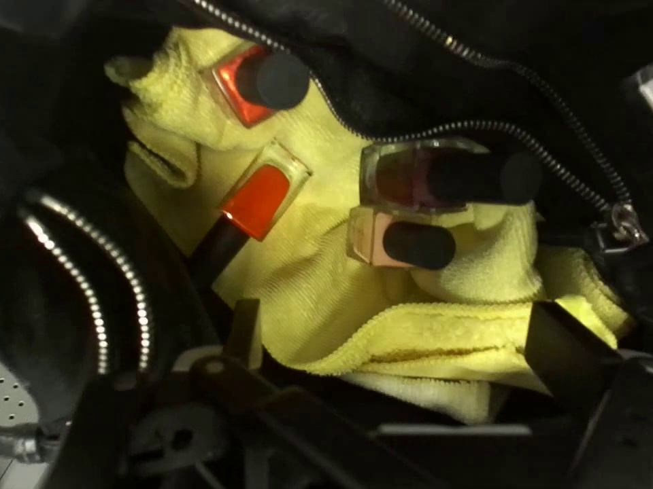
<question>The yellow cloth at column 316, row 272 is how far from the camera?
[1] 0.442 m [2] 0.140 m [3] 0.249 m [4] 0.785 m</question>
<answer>3</answer>
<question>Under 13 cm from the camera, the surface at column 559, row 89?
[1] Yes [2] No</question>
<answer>2</answer>
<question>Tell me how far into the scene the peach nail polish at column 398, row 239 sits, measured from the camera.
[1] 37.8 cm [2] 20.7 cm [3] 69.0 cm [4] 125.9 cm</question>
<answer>2</answer>
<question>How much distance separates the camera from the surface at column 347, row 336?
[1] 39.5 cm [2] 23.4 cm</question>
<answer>2</answer>
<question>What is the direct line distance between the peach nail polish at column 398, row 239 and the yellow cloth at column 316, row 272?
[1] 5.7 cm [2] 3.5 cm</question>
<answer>1</answer>
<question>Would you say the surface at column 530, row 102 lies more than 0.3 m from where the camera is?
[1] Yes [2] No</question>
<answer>2</answer>
